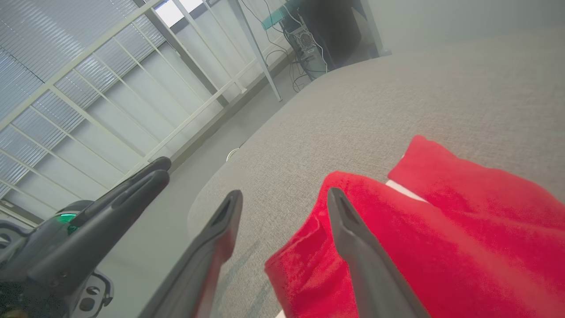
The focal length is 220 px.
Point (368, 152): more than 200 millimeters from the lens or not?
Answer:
Yes.
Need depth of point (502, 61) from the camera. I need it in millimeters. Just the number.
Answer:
233
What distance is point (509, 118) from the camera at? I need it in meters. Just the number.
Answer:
0.178
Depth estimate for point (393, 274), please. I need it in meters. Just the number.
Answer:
0.064
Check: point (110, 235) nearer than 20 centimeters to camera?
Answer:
Yes.
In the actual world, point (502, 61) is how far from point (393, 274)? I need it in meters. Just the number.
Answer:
0.319
